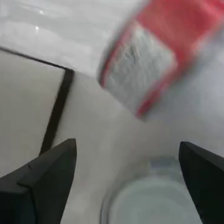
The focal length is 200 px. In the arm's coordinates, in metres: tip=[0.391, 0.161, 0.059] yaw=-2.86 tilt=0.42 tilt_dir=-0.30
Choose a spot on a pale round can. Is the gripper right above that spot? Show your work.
Pale round can: at (153, 199)
Going straight down, the gripper lands at: (150, 126)
Error right in the picture ~ 0.010 m
Error up in the picture ~ -0.045 m
Picture right, in the arm's axes = (cos(yaw), sin(yaw)) = (cos(-2.86), sin(-2.86)) = (-0.961, -0.278)
Picture up, in the arm's axes = (-sin(yaw), cos(yaw)) = (0.278, -0.961)
Move = error right * picture right + error up * picture up = 0.010 * (-0.961, -0.278) + (-0.045) * (0.278, -0.961) = (-0.022, 0.040) m
New position = tip + move = (0.391, 0.161) + (-0.022, 0.040) = (0.369, 0.201) m
Length of the move = sqrt((-0.022)**2 + 0.040**2) = 0.046 m
Lined up (within 0.02 m)? 0.046 >= 0.02, so no
